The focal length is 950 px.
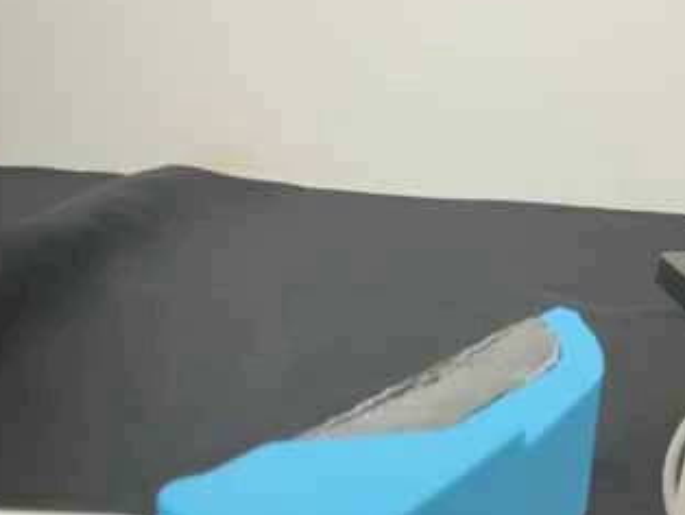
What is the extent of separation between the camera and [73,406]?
24.08 inches

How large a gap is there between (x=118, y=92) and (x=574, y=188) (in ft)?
1.48

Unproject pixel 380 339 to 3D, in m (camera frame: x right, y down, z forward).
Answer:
(0.027, 0.058, 0.677)

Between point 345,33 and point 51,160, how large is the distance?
0.32m

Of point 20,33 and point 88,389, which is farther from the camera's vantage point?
point 20,33

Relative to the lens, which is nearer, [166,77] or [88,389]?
[88,389]

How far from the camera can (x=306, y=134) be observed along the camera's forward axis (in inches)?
36.65

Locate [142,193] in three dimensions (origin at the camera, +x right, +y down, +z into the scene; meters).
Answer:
(-0.181, -0.060, 0.893)

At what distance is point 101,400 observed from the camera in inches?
24.36

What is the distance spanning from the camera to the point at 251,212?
899 mm

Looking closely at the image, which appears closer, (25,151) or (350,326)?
(350,326)

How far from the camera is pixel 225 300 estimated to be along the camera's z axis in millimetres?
740

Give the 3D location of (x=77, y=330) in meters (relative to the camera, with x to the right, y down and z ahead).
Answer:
(-0.184, 0.051, 0.700)

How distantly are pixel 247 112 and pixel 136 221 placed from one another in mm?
159

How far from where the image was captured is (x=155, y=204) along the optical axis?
0.89m

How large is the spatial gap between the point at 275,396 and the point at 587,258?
1.038 feet

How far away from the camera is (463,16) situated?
86.4 cm

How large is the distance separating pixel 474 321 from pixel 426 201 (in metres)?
0.24

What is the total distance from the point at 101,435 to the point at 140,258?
9.73 inches

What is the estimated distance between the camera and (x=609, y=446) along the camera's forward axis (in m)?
0.55

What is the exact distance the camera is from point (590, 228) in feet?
2.80
